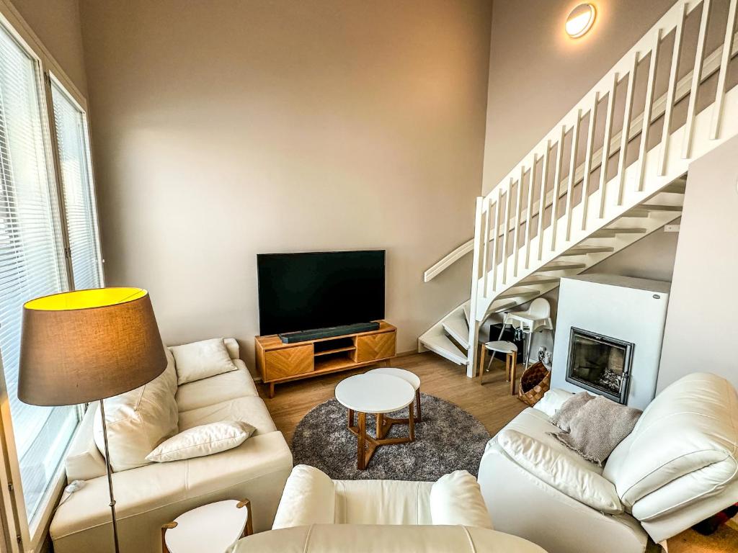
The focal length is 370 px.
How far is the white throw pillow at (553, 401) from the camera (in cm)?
234.2
